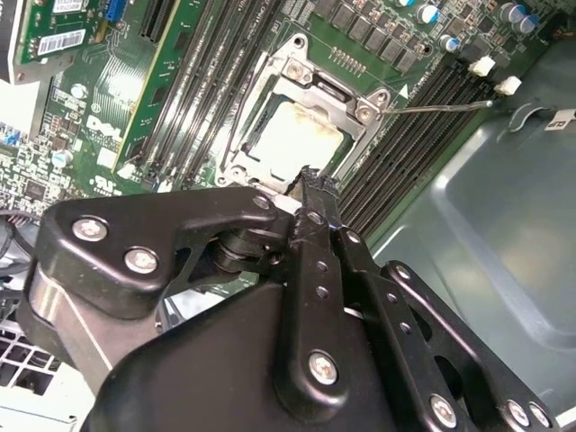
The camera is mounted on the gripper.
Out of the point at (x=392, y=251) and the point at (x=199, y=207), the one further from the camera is the point at (x=392, y=251).
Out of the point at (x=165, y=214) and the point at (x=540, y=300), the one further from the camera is the point at (x=540, y=300).
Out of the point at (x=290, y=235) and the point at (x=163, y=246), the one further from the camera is the point at (x=290, y=235).
